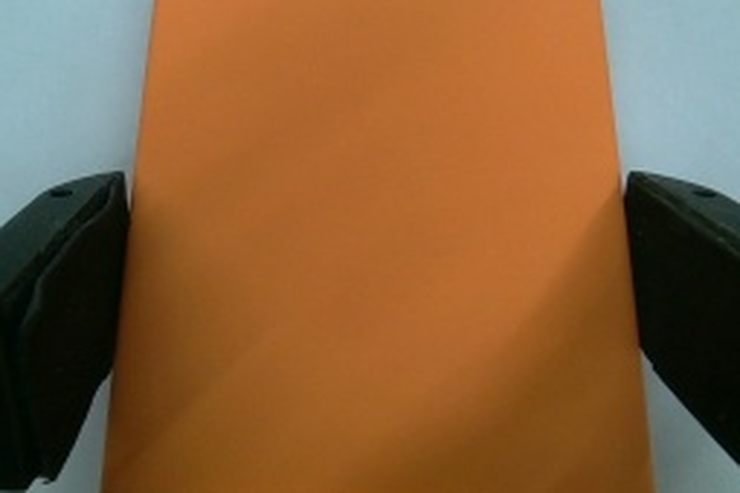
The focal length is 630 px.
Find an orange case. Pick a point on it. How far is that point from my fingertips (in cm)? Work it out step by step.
Where the fingertips would meet: pixel (389, 220), depth ≈ 11.2 cm
Orange case: pixel (378, 404), depth ≈ 8.0 cm
Ahead = object depth - fingertip depth = 8.0 - 11.2 = -3.2 cm
Right of the fingertips ≈ -0.4 cm
Down from the fingertips ≈ 2.3 cm
Distance = sqrt(ahead^2 + right^2 + down^2) = sqrt((-3.2)^2 + (-0.4)^2 + 2.3^2) = 4.0 cm
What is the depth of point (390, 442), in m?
0.079
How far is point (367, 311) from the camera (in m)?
0.084
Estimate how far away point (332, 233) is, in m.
0.087
